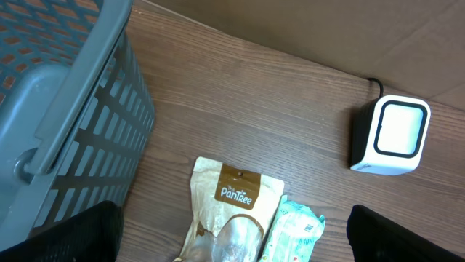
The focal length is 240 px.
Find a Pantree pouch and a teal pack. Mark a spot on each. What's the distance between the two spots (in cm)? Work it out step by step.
Pantree pouch: at (236, 193), depth ≈ 36.8 cm
Teal pack: at (298, 228), depth ≈ 37.3 cm
Offset in the image plane ≈ 11.3 cm
Depth offset = 37.3 − 36.8 = 0.5 cm
Distance = √(offset in the image plane² + depth offset²) = √(11.3² + 0.5²) = 11.3 cm
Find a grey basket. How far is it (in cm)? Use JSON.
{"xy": [78, 109], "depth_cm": 14.9}
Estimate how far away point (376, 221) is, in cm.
7.8
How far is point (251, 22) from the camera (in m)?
0.423
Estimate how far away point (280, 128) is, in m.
0.429
